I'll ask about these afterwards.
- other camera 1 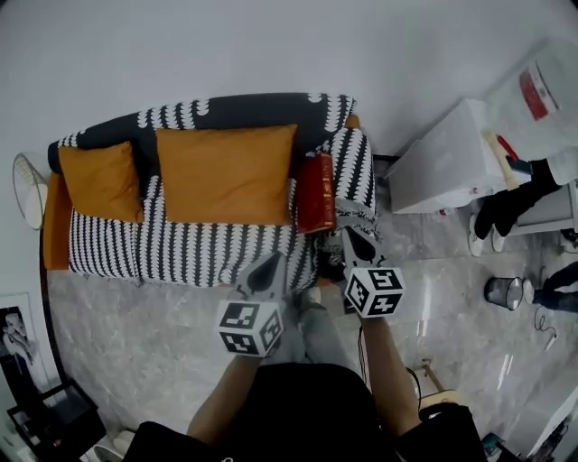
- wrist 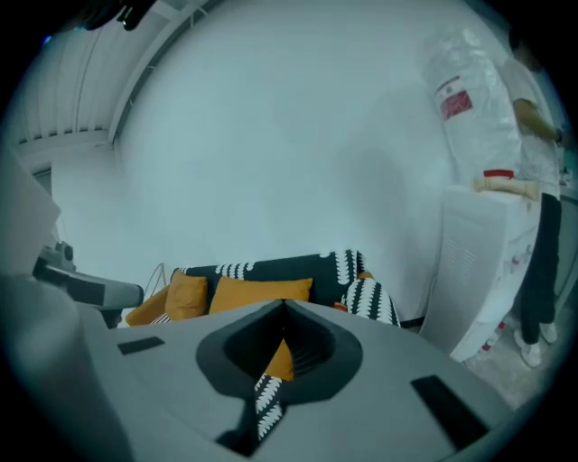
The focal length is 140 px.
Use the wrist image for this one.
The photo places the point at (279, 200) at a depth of 22 in.
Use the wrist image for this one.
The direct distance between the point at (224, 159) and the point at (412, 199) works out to 33 in.
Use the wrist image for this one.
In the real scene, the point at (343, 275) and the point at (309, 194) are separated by 14 in, point to point.
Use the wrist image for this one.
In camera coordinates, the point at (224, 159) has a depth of 23 in.
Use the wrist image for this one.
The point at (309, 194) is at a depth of 21 in.
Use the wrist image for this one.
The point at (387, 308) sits 12 in from the camera.
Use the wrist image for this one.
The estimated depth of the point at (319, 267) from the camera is 21 in.
